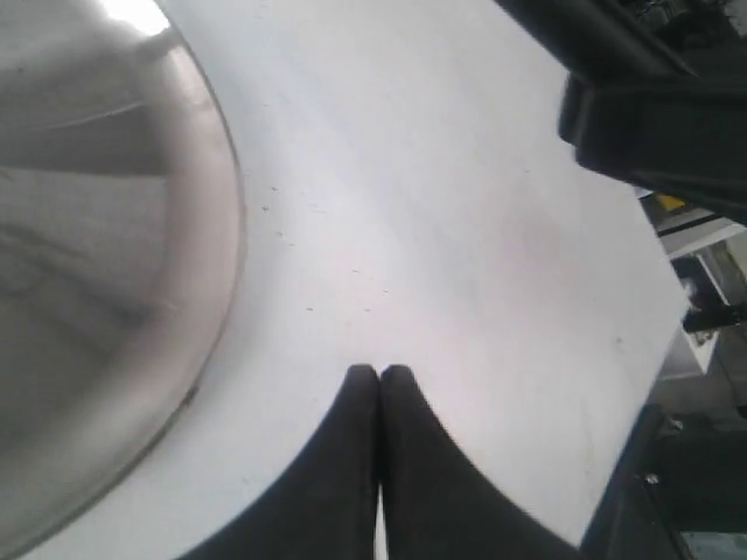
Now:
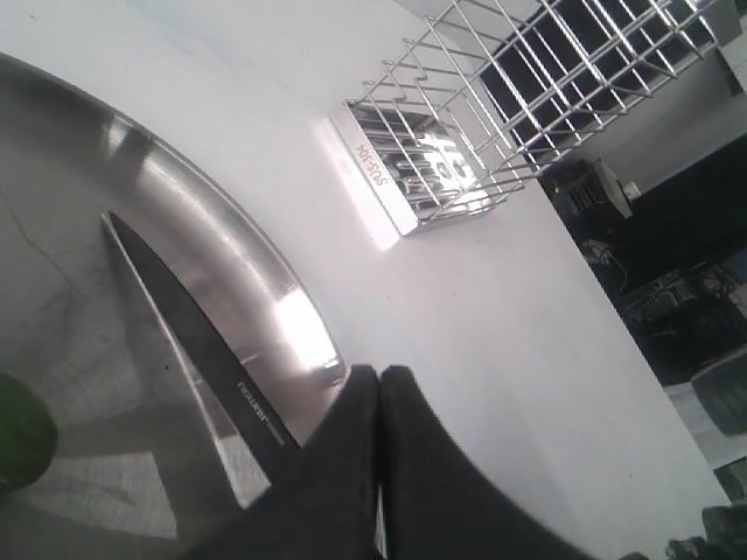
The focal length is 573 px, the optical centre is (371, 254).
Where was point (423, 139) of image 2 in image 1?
out of view
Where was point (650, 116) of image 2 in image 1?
out of view
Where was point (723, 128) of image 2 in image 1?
out of view
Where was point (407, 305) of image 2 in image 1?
[298, 24]
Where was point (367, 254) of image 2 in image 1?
out of view
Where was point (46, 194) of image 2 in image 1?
out of view
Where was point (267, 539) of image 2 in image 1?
on the gripper
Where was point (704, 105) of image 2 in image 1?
out of view
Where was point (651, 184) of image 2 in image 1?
out of view
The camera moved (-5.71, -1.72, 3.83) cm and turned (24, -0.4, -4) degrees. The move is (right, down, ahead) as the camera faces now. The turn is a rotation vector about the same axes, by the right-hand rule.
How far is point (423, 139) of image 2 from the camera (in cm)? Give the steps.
In image 1: out of view, so can't triangulate
Depth ≈ 47.7 cm
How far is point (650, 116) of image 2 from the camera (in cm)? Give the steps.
In image 1: out of view, so can't triangulate
Depth ≈ 302.4 cm
